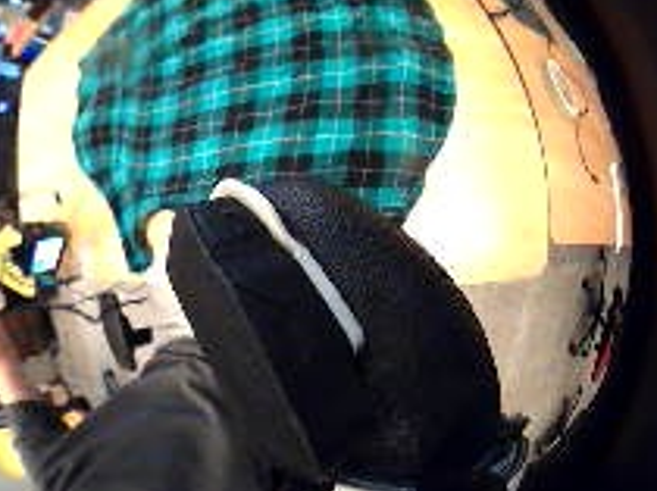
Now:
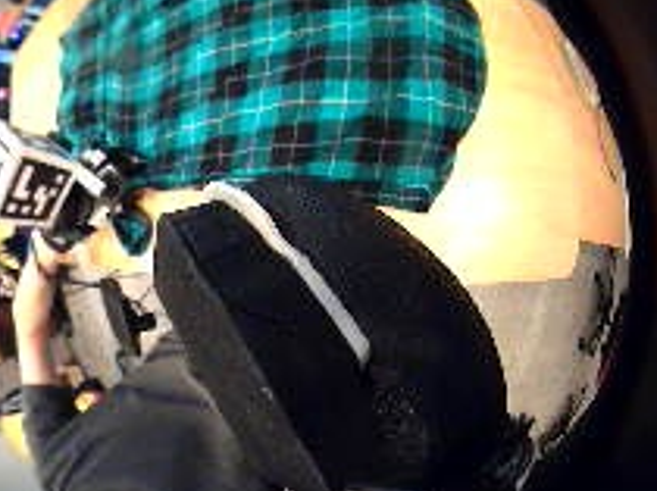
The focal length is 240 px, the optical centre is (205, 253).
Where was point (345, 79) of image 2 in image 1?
[335, 117]
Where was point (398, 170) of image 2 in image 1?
[378, 191]
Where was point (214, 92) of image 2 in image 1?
[226, 125]
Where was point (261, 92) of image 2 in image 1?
[266, 128]
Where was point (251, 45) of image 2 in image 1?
[258, 89]
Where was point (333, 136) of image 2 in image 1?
[325, 164]
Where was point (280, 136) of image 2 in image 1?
[281, 164]
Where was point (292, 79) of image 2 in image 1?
[292, 120]
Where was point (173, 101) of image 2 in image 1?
[188, 130]
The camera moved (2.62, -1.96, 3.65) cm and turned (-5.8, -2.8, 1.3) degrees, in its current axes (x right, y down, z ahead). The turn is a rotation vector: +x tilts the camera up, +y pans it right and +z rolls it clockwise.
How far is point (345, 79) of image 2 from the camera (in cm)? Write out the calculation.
Same point in image 1: (335, 117)
Lens distortion: too large to triangulate
Depth by eye ≈ 16.3 cm
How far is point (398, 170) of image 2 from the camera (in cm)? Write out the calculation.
Same point in image 1: (378, 191)
Lens distortion: too large to triangulate
Depth by eye ≈ 16.4 cm
